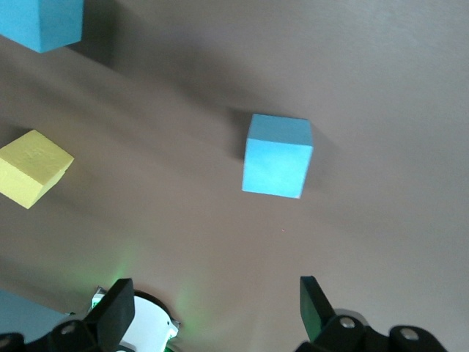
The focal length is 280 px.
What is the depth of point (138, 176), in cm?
37.8
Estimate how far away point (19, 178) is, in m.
0.326
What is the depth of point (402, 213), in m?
0.345
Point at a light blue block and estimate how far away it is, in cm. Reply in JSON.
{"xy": [279, 144], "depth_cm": 25.5}
